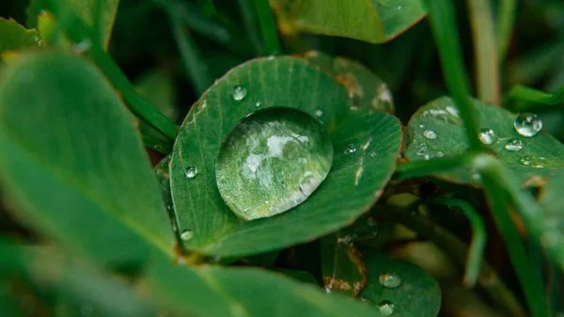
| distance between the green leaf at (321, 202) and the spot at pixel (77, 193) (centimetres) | 1.3 |
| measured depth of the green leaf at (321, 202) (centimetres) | 4.4 |
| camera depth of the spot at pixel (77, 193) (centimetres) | 3.7 |
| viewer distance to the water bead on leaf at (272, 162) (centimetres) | 4.7 |
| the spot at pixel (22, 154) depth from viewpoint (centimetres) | 3.6 |
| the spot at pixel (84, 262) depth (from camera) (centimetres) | 3.7 |
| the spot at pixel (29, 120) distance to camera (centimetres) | 3.6 |
